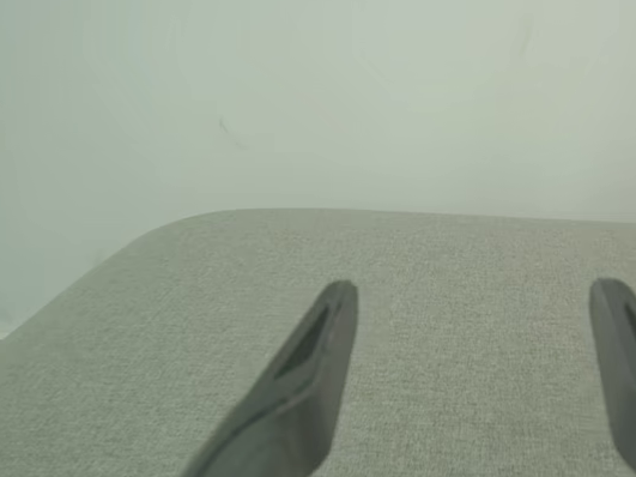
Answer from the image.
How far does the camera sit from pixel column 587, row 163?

0.589 m

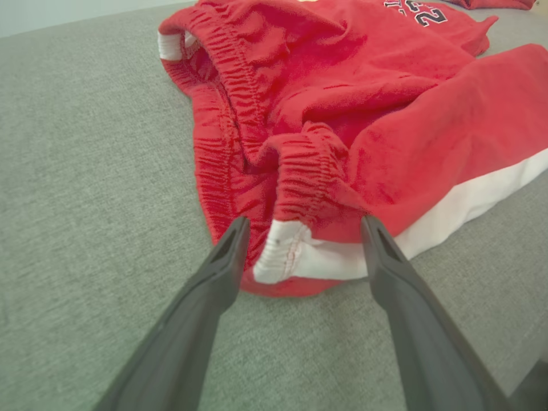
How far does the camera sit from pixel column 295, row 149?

0.110 m

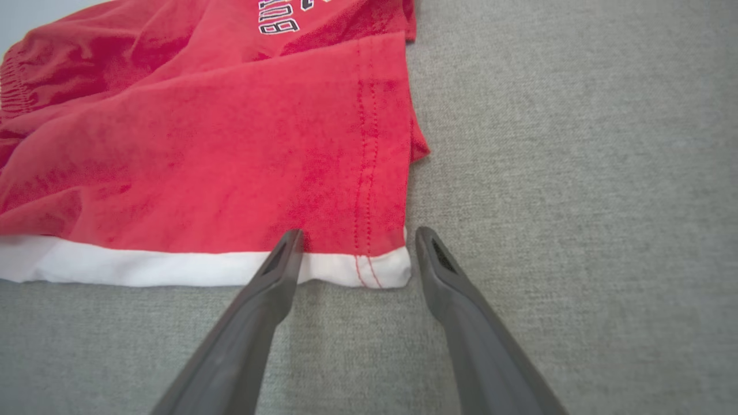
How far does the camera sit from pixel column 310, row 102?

0.117 m

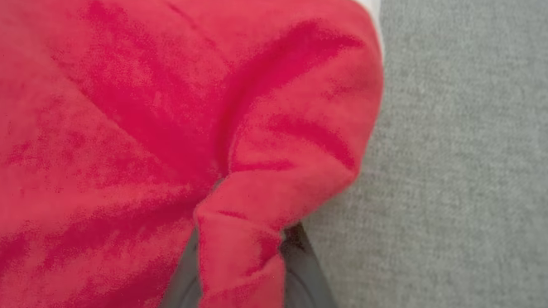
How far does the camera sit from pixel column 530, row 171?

0.119 m

